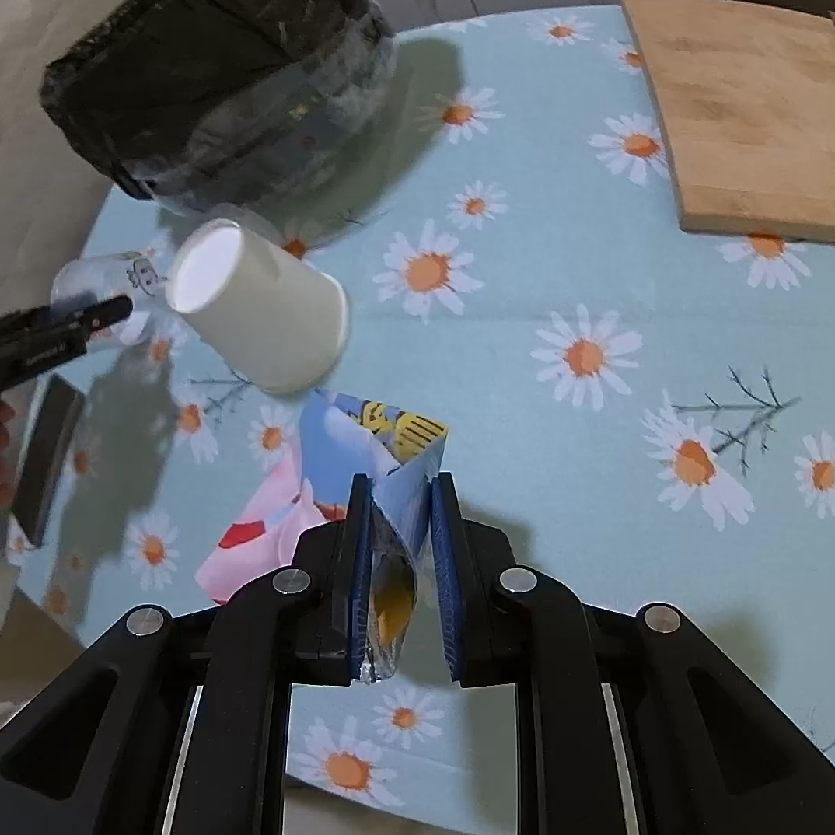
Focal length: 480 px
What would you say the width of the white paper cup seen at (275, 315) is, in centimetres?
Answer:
6.5
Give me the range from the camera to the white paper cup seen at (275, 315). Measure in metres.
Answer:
0.236
